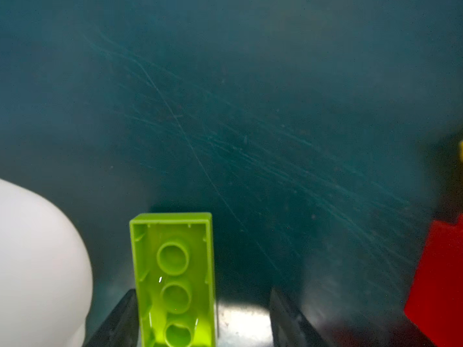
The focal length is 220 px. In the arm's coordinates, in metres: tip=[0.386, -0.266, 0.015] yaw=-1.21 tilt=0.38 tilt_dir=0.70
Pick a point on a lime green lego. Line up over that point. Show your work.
Lime green lego: pixel (174, 278)
Spot straight below the gripper: (202, 293)
Gap right in the image: about -0.009 m
Gap up in the image: about 0.013 m
Image right, in the arm's axes = (cos(yaw), sin(yaw)) = (cos(-1.21), sin(-1.21)) = (0.353, -0.936)
Image up, in the arm's axes = (-sin(yaw), cos(yaw)) = (0.936, 0.353)
Move = gap right * image right + gap up * image up = -0.009 * (0.353, -0.936) + 0.013 * (0.936, 0.353) = (0.009, 0.013) m
Goal = tip + move = (0.386, -0.266) + (0.009, 0.013) = (0.395, -0.253) m
Distance to move = sqrt(0.009^2 + 0.013^2) = 0.016 m
Lined up to begin with (within 0.02 m)? 0.016 < 0.02, so yes
